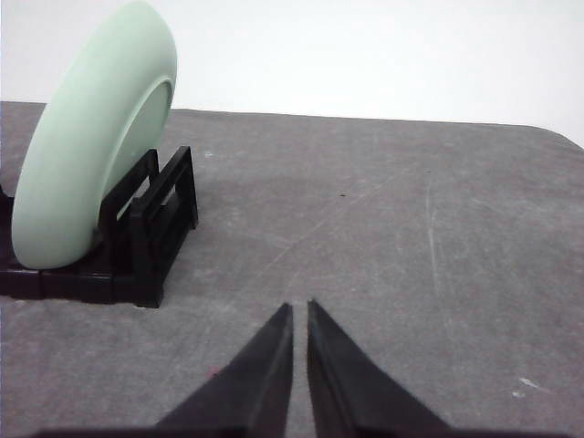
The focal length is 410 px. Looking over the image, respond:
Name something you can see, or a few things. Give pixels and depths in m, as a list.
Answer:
- green plate (87, 146): 0.221 m

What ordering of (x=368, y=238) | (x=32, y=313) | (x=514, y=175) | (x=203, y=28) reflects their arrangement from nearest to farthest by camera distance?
1. (x=32, y=313)
2. (x=368, y=238)
3. (x=514, y=175)
4. (x=203, y=28)

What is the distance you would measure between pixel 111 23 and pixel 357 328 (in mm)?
242

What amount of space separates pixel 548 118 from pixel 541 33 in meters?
0.139

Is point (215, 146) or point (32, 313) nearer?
point (32, 313)

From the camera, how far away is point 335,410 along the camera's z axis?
3.03 inches

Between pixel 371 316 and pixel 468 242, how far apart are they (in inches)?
5.81

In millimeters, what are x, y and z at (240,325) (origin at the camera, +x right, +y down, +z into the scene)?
(-41, 75, 287)

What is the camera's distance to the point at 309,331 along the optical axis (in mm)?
105

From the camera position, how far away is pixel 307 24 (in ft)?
2.085

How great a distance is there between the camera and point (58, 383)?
0.788ft

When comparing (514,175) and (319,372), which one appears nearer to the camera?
(319,372)

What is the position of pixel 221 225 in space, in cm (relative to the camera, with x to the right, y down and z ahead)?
(-7.5, 0.8, 39.5)

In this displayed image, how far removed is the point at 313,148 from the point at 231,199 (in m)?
0.183

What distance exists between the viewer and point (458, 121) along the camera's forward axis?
0.704 metres

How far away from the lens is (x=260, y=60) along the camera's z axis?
66.4 cm

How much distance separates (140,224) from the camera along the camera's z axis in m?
0.264

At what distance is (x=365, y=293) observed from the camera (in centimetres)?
32.1
